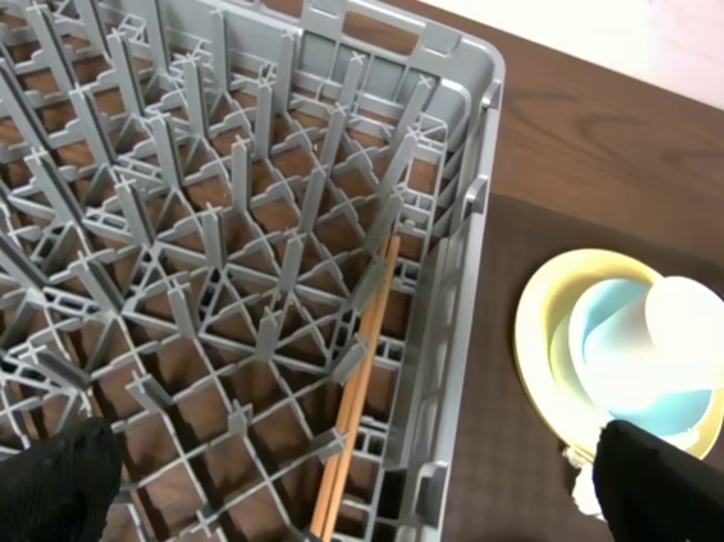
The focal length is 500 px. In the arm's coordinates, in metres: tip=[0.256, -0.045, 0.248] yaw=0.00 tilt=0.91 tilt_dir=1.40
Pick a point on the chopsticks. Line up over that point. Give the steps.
Chopsticks: pixel (355, 398)
Where the gripper would land: (262, 486)
Error right in the picture ≈ 0.056 m
Error up in the picture ≈ 0.055 m
Picture right, in the arm's axes = (cos(yaw), sin(yaw)) = (cos(0.00), sin(0.00)) = (1.000, 0.000)
Picture up, in the arm's axes = (-sin(yaw), cos(yaw)) = (0.000, 1.000)
Move = error right · picture right + error up · picture up = 0.056 · (1.000, 0.000) + 0.055 · (0.000, 1.000) = (0.056, 0.055) m
New position = tip + move = (0.256, -0.045) + (0.056, 0.055) = (0.312, 0.010) m
Distance to move = √(0.056² + 0.055²) = 0.078 m
Lined up already (within 0.02 m)? 0.078 ≥ 0.02, so no
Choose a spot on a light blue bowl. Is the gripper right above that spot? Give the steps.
Light blue bowl: pixel (674, 413)
Where the gripper would land: (262, 486)
Error right in the picture ≈ 0.282 m
Error up in the picture ≈ 0.051 m
Picture right, in the arm's axes = (cos(yaw), sin(yaw)) = (cos(0.00), sin(0.00)) = (1.000, 0.000)
Picture up, in the arm's axes = (-sin(yaw), cos(yaw)) = (0.000, 1.000)
Move = error right · picture right + error up · picture up = 0.282 · (1.000, 0.000) + 0.051 · (0.000, 1.000) = (0.282, 0.051) m
New position = tip + move = (0.256, -0.045) + (0.282, 0.051) = (0.538, 0.006) m
Distance to move = √(0.282² + 0.051²) = 0.287 m
Lined up (within 0.02 m)? 0.287 ≥ 0.02, so no
